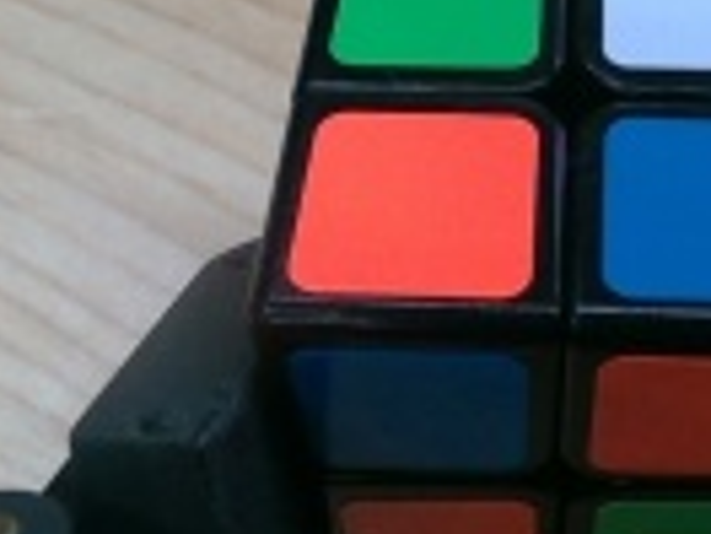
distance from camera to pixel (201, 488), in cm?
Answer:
~6.5 centimetres.
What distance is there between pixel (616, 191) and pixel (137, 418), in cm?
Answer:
~3.0 centimetres.
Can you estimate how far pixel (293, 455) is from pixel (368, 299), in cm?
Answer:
~1.7 centimetres.
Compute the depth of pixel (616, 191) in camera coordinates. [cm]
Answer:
~6.7 centimetres.
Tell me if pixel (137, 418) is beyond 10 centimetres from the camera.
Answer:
Nope.
